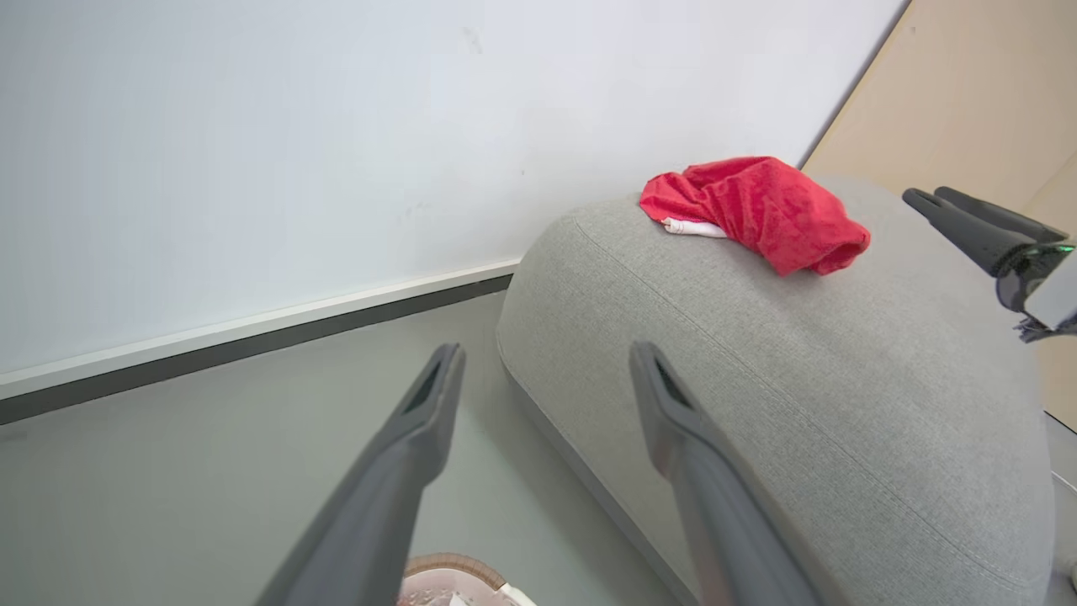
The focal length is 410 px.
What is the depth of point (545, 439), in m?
0.62
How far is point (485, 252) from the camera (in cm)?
76.7
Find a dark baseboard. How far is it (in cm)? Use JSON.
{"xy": [271, 343], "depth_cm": 59.9}
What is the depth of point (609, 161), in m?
0.82
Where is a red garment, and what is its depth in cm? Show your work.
Position in the image: (750, 194)
Opposite edges: (743, 245), (780, 161)
Size in the image = sqrt((780 - 743)^2 + (245 - 161)^2) = 92 px
Real size: about 8.9 cm
Depth = focal length * real size / size in the image = 410 * 8.9 / 92 = 39.7 cm
